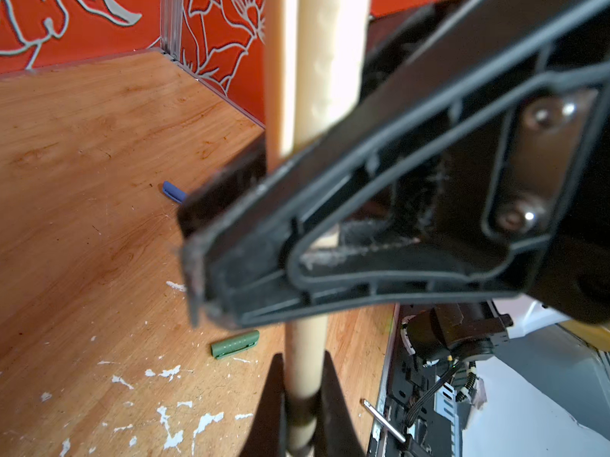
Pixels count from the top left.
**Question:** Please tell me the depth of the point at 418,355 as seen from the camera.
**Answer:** 39.4 cm

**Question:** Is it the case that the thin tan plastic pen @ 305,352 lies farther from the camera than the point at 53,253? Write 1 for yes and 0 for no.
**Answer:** 0

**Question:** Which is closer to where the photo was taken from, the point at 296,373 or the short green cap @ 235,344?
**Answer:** the point at 296,373

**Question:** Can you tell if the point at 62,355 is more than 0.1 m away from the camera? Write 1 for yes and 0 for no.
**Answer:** 1

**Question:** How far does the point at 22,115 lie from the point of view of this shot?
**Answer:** 35.5 cm

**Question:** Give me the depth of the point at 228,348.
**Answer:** 29.9 cm

